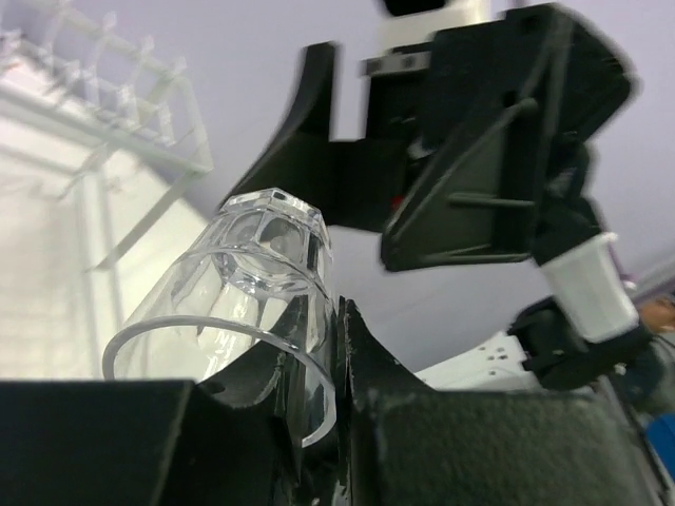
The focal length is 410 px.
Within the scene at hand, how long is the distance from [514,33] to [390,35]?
0.082 meters

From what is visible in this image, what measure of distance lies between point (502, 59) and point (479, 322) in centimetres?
73.3

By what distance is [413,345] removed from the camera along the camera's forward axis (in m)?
0.883

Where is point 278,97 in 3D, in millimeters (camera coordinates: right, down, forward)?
(-107, -261, 674)

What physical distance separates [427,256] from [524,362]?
15.66 inches

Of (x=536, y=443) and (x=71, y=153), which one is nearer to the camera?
(x=536, y=443)

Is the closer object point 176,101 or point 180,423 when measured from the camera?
point 180,423

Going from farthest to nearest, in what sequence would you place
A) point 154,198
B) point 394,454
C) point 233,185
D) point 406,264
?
1. point 233,185
2. point 154,198
3. point 406,264
4. point 394,454

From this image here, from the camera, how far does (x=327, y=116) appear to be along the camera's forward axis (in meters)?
0.216

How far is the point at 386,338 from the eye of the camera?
0.886 metres

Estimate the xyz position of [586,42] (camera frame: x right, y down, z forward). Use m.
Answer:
(0.127, -0.112, 0.213)

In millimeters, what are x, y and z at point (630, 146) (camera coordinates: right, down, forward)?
(441, -170, 627)

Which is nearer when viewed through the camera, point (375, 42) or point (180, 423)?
point (180, 423)

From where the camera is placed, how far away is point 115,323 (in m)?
0.502

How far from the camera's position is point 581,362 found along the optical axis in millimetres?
439

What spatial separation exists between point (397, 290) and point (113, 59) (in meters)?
0.649

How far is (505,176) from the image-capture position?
0.556ft

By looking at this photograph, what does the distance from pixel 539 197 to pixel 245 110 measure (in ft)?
2.036

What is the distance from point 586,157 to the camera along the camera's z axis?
0.884 ft

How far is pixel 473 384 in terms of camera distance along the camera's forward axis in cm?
49.1

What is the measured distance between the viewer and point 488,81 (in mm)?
162

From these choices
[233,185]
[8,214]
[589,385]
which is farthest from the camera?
[233,185]

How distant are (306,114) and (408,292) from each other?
2.130 feet
